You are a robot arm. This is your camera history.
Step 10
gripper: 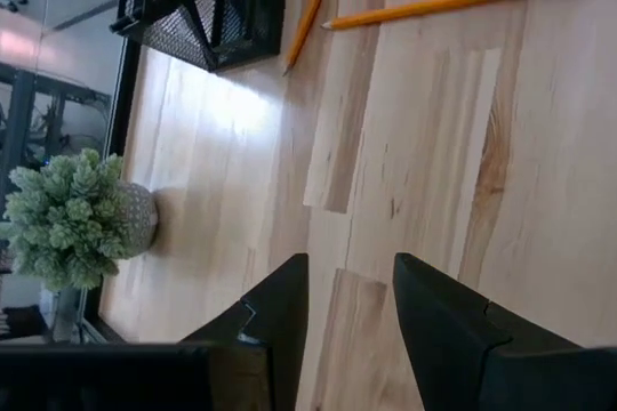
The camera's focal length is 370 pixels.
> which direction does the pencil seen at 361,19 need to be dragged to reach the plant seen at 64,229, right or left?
Left
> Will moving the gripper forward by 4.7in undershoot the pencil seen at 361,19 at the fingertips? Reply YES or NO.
YES
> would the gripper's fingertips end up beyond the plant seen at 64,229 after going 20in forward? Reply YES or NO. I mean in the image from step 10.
YES
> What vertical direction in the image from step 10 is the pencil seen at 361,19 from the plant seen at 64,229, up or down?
Up
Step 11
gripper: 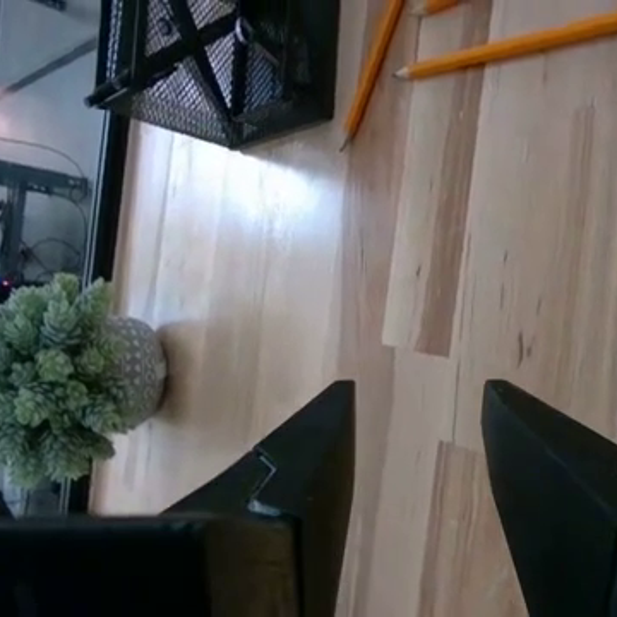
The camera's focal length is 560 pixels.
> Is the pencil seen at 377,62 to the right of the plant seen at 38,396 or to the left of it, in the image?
Right
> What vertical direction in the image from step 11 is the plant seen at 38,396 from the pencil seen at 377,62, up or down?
Down
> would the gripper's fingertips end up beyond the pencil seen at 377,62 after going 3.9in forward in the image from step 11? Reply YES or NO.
NO
